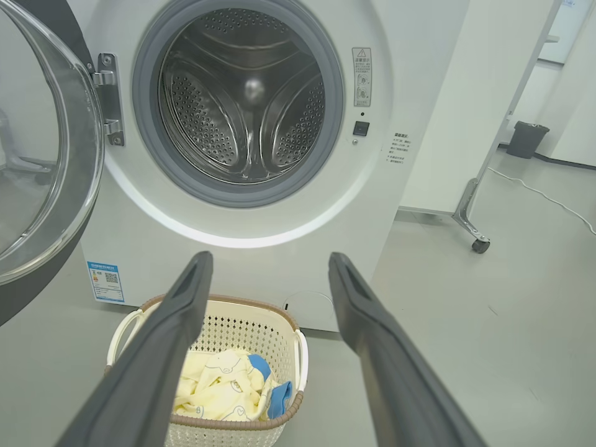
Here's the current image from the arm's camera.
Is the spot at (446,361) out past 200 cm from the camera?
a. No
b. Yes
a

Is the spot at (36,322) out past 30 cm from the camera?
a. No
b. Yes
b

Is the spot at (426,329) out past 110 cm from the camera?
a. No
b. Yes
a

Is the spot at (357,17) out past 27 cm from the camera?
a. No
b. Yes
b

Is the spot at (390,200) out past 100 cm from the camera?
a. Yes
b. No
b

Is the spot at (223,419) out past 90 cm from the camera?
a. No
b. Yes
a

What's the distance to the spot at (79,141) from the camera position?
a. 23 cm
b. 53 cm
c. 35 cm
c

